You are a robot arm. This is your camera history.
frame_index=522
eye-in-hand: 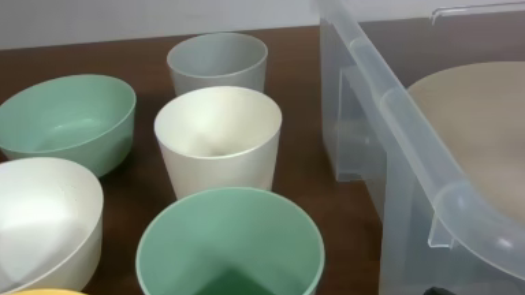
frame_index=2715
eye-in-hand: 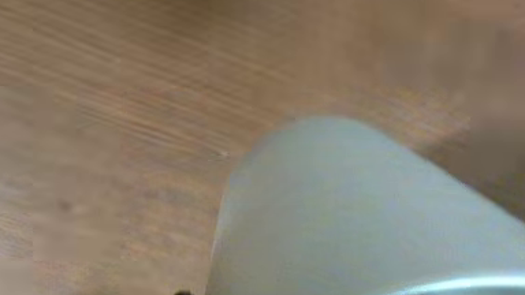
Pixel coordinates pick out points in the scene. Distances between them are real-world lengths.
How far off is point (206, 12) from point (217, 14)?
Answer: 0.2 inches
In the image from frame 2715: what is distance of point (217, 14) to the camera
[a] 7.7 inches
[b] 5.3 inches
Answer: a
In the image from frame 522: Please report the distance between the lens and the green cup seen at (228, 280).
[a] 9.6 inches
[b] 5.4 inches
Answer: a
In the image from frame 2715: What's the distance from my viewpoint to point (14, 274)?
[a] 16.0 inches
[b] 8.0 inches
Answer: b
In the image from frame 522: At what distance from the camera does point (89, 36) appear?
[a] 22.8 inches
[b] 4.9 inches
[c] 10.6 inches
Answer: a
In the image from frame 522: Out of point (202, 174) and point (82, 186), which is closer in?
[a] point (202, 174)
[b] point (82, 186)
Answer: a
